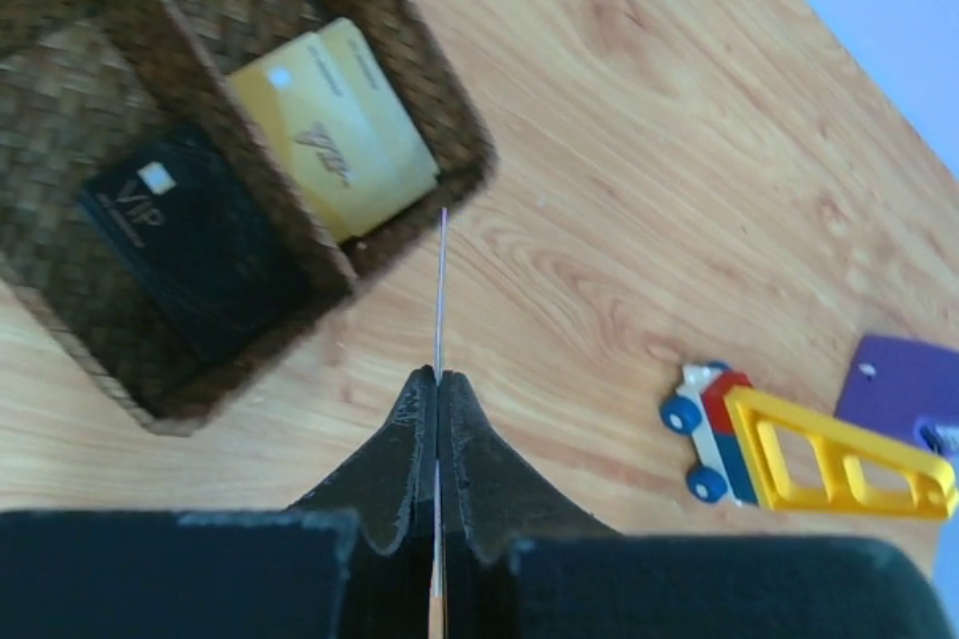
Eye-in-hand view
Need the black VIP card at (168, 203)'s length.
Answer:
8.9 centimeters
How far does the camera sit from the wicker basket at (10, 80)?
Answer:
27.5 centimeters
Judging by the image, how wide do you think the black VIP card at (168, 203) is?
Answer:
5.8 centimeters
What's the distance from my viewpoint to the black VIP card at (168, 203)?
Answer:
28.1 centimeters
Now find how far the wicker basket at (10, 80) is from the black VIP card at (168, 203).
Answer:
8.0 centimeters
